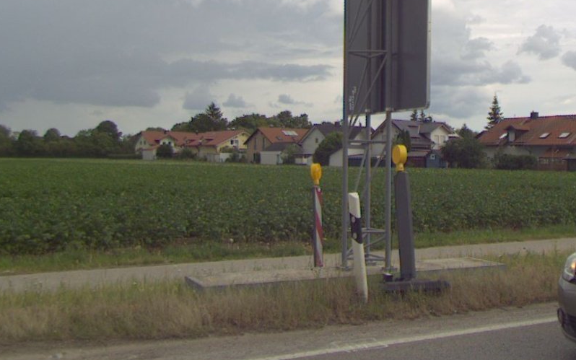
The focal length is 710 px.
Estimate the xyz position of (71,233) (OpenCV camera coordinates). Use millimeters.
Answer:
(-3627, 844, 12586)

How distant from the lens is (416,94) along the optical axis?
755 cm

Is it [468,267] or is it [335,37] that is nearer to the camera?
[468,267]

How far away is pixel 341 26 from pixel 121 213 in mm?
6119

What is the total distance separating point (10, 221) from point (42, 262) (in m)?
1.25

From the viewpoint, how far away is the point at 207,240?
42.9 feet

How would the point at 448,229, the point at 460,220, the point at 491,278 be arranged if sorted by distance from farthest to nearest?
the point at 460,220
the point at 448,229
the point at 491,278

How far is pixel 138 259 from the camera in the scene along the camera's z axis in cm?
1191

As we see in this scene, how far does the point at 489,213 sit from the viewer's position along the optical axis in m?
16.6

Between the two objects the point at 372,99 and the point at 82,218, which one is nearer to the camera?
the point at 372,99

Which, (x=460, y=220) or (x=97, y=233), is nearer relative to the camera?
(x=97, y=233)

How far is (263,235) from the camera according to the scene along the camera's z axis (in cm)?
1408

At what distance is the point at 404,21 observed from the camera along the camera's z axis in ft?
25.4

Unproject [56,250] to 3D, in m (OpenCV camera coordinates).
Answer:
(-3.68, 1.07, 12.02)

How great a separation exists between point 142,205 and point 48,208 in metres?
1.92

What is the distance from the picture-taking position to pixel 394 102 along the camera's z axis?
7.99 metres

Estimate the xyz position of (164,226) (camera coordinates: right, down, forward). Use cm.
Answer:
(-220, 79, 1335)

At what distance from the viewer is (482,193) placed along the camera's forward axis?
17.8 metres

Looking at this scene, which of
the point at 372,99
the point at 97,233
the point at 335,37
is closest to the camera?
the point at 372,99

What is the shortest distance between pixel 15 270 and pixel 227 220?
4.81 m

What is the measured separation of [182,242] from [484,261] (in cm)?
616

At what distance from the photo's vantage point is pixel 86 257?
11867mm

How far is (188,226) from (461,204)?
6339 mm
